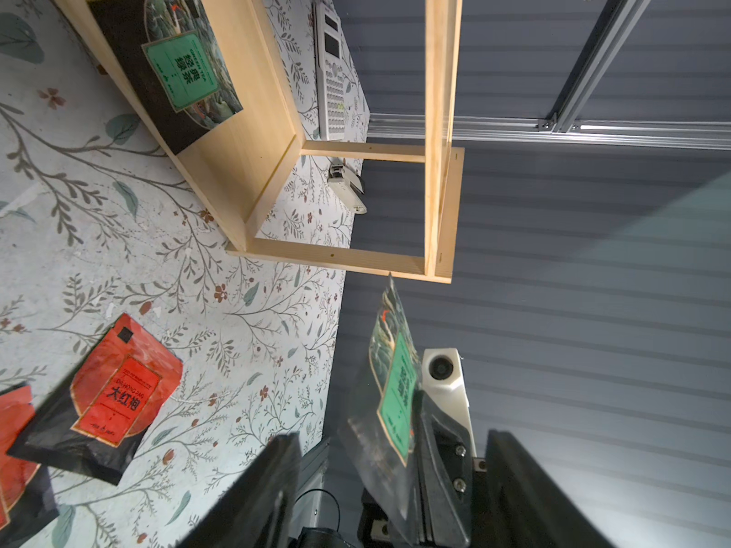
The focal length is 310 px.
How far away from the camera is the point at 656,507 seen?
549 millimetres

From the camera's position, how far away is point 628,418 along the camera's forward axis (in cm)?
58.2

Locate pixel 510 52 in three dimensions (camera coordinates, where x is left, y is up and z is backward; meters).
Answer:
(-0.268, 0.381, -0.546)

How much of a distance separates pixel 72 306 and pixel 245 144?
0.18m

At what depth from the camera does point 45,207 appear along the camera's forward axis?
191 mm

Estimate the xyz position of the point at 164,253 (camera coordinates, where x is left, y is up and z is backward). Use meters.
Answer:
(0.163, 0.016, -0.266)

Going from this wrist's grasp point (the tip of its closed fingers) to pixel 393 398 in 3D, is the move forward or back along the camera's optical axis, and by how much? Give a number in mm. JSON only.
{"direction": "forward", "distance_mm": 48}

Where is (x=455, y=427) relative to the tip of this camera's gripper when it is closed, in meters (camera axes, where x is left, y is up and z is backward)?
(-0.055, -0.048, -0.112)

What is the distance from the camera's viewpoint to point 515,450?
3.10 inches

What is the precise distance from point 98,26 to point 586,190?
81.9cm

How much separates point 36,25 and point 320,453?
67.5 cm

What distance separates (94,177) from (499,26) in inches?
23.62

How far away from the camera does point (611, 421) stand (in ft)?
1.93

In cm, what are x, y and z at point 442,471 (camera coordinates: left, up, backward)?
(-4.6, -10.9, -17.9)

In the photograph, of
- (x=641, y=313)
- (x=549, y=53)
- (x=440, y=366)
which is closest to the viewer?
(x=440, y=366)

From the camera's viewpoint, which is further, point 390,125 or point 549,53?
point 390,125

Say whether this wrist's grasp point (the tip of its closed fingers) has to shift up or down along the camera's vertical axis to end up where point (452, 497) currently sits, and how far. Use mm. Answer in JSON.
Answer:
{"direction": "down", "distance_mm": 74}

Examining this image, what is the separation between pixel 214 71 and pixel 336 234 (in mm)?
383

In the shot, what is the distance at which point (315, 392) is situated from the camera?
59.7cm

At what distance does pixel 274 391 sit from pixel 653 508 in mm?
740

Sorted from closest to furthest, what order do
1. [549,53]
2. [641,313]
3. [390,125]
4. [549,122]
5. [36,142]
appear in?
[36,142]
[549,53]
[641,313]
[549,122]
[390,125]

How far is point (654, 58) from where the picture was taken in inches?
19.55

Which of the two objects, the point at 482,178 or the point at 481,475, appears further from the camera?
the point at 482,178

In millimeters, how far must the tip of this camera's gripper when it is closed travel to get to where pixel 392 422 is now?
46

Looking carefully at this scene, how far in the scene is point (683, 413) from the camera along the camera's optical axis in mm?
562

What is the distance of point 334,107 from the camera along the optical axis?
50.6 centimetres

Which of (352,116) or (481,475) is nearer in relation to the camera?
(481,475)
